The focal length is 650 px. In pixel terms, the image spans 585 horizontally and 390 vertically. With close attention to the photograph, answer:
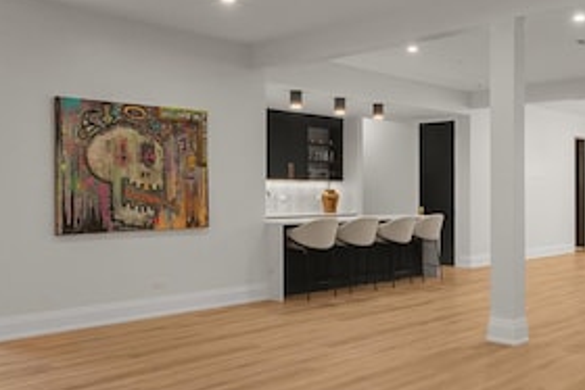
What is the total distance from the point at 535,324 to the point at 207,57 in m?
4.41

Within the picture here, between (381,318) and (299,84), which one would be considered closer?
(381,318)

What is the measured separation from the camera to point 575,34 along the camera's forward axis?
6.38 metres

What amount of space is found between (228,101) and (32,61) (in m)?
2.04

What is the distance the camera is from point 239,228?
295 inches

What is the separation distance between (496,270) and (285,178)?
5.74 meters

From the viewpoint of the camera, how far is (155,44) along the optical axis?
6.87 metres

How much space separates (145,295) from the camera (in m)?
6.73

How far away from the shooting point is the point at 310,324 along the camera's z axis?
6079mm

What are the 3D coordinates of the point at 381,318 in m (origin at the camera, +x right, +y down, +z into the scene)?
(0.88, 1.21, 6.29)

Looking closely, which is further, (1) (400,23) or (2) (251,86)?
(2) (251,86)

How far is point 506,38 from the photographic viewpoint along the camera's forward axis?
5130 millimetres

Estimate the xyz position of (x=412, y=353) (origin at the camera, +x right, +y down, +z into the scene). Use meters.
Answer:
(0.92, 1.20, 4.84)

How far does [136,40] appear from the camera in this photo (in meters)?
6.73

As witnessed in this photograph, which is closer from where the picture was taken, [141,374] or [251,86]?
[141,374]

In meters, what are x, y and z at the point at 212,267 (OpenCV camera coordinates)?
(-0.82, 0.79, 7.24)

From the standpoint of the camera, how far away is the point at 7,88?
5.99 metres

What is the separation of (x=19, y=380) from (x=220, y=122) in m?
3.56

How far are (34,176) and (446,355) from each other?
3.88 m

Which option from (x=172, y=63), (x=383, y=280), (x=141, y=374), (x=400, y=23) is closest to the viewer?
(x=141, y=374)

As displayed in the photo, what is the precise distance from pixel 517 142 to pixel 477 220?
18.4 feet

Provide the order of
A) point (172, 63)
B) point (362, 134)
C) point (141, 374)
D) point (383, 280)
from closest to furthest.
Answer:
point (141, 374), point (172, 63), point (383, 280), point (362, 134)

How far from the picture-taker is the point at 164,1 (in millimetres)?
6039
